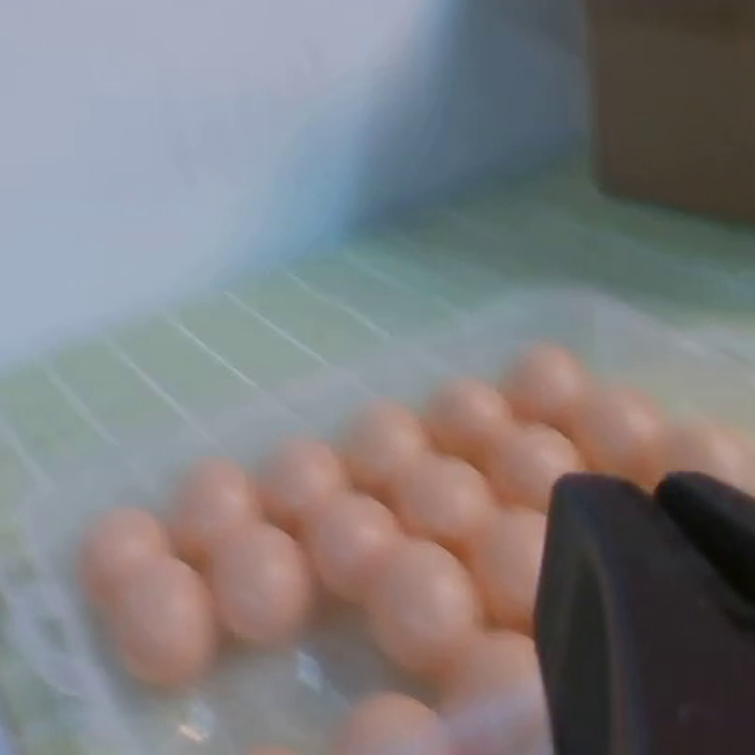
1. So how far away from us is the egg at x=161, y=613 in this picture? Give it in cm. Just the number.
46.2
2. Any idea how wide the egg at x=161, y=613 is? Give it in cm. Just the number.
4.3
